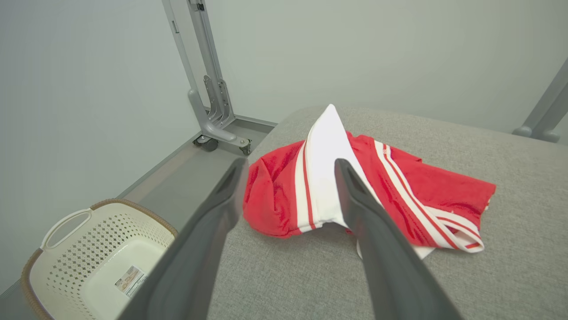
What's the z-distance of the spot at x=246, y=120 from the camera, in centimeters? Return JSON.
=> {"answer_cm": 97.5}
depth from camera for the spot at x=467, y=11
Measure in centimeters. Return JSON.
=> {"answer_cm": 45.4}
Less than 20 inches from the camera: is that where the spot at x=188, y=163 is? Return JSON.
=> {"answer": false}
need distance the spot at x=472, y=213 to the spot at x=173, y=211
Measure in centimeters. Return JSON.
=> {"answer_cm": 75.9}
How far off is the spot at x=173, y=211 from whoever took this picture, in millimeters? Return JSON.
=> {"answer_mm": 710}
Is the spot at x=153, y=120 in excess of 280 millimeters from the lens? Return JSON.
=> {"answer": true}
